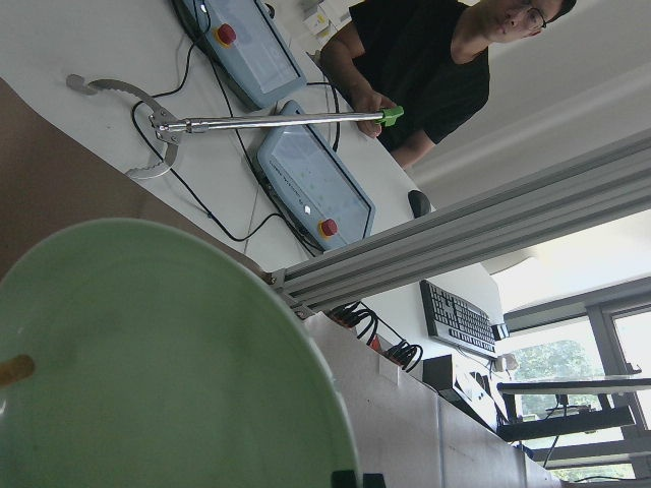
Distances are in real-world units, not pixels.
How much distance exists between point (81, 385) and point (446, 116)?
4.704ft

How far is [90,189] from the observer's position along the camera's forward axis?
1.305 ft

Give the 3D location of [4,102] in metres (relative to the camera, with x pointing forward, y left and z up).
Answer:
(0.360, 0.246, 0.111)

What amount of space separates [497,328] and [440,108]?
73.6cm

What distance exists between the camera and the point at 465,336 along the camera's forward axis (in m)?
1.28

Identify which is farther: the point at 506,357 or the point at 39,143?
the point at 506,357

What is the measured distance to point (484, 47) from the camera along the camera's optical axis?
4.433 ft

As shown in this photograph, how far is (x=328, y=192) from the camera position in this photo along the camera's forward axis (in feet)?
2.94

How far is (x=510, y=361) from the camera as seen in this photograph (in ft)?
4.90

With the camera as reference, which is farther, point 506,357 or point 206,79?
point 506,357

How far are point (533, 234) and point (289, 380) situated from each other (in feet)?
1.04

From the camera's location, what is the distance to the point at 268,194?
2.572 ft

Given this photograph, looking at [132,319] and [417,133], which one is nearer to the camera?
[132,319]

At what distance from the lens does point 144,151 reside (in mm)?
600

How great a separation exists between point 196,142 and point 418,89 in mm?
930

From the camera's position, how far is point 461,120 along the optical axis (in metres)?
1.49

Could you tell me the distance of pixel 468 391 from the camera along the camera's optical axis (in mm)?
1040

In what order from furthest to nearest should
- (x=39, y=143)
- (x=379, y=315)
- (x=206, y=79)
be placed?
(x=379, y=315) → (x=206, y=79) → (x=39, y=143)

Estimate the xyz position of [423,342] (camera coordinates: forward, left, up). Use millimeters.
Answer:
(1098, -226, -221)

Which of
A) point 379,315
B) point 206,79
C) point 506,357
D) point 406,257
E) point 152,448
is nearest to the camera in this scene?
point 152,448

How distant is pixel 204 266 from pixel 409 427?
0.60 m

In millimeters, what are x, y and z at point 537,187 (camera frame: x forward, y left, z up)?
(404, -181, 51)

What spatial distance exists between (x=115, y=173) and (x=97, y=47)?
270 millimetres
